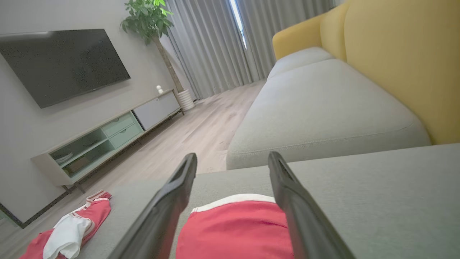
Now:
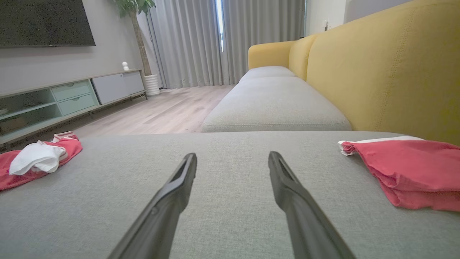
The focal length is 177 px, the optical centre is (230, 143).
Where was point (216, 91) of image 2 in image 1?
[247, 92]
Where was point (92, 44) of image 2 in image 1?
[128, 77]
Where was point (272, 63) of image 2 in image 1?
[302, 46]
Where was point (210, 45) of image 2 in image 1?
[232, 45]
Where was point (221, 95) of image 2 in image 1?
[252, 95]
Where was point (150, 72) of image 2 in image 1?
[182, 89]
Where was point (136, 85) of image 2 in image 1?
[171, 105]
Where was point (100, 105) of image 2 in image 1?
[144, 131]
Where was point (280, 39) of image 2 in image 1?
[306, 16]
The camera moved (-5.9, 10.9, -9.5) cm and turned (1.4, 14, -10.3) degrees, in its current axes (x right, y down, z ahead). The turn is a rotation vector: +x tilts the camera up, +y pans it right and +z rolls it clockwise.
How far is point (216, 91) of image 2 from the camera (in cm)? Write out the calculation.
Match in image 1: (247, 92)
Lens distortion: small
Corrected for the turn = (247, 92) rotated by (-1.4, -14, 10.3) degrees = (212, 97)
Shift in y = 97 − 91 = 6 px, too small to triangulate
Depth by eye ≈ 303.3 cm
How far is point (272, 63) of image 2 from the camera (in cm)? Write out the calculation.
Match in image 1: (302, 46)
Lens distortion: small
Corrected for the turn = (302, 46) rotated by (-1.4, -14, 10.3) degrees = (269, 68)
Shift in y = 68 − 63 = 5 px, too small to triangulate
Depth by eye ≈ 259.2 cm
